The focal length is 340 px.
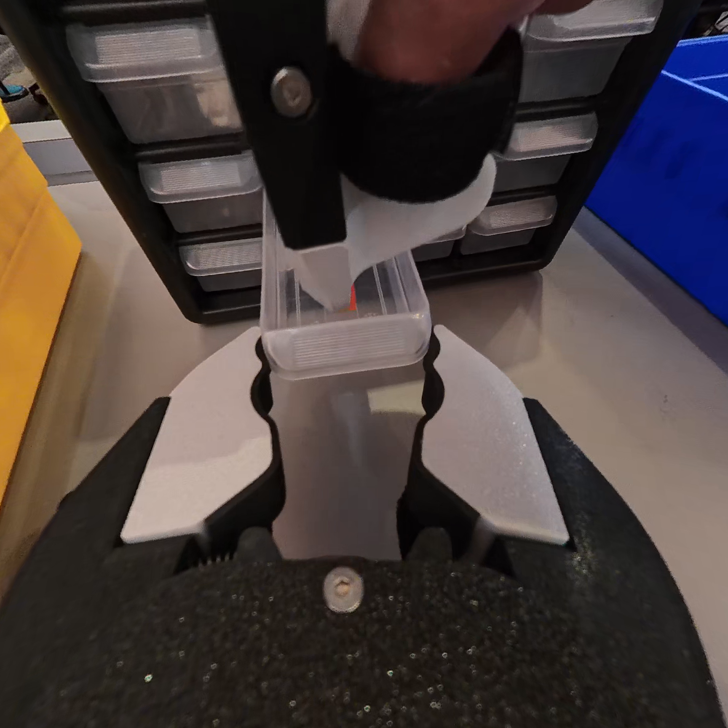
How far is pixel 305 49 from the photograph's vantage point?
0.147ft

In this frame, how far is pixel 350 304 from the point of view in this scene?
0.119 m

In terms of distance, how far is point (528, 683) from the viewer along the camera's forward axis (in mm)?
43

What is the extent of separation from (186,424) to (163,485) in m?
0.017

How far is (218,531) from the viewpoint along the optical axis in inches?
2.48

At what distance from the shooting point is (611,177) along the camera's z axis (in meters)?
0.283

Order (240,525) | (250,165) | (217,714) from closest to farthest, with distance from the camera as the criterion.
(217,714) → (240,525) → (250,165)

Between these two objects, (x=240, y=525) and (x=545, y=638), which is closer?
(x=545, y=638)

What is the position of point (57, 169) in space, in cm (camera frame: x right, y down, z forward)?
(-34.0, -21.6, 35.2)

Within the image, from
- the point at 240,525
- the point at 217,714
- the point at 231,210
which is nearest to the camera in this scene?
the point at 217,714

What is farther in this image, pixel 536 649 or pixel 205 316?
pixel 205 316

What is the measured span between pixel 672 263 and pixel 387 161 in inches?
11.72

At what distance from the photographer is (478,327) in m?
0.237

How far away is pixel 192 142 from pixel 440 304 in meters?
0.176

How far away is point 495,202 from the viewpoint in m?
0.213

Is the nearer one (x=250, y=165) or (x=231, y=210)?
(x=250, y=165)

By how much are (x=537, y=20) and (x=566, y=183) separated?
0.094m

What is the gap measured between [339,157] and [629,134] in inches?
12.09

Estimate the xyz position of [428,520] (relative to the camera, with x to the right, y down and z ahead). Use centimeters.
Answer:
(1.3, 3.4, 7.5)

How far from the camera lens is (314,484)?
0.177 m

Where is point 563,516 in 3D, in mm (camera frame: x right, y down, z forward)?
(36, 28, 65)

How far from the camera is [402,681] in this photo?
4.2 cm
